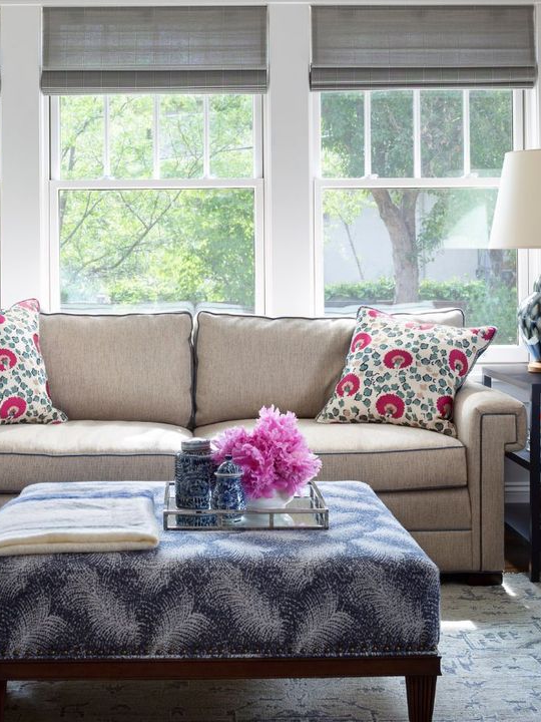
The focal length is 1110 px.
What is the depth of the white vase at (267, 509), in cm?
288.5
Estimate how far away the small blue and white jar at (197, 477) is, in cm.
286.1
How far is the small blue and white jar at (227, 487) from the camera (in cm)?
285.9
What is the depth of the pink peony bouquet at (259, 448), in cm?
283.2
